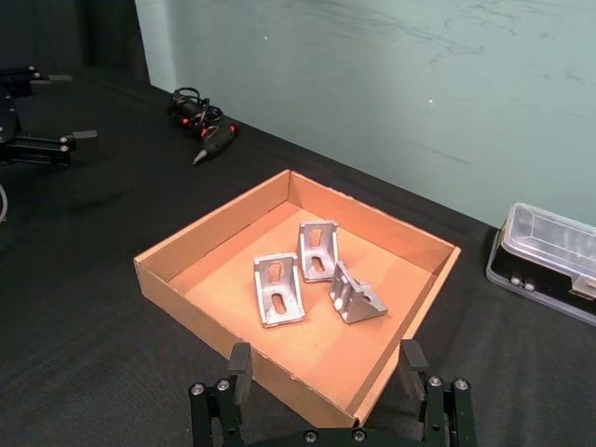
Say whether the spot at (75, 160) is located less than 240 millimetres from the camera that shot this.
Nope
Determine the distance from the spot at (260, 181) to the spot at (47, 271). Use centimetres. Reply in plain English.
From the spot at (260, 181) to the spot at (47, 271) it is 24.7 centimetres.
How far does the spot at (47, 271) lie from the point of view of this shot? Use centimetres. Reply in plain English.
Relative to the camera, the spot at (47, 271) sits at a depth of 31.1 centimetres.
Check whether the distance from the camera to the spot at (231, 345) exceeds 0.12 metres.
Yep
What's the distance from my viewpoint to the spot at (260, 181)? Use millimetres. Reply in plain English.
The spot at (260, 181) appears at a camera distance of 466 millimetres.
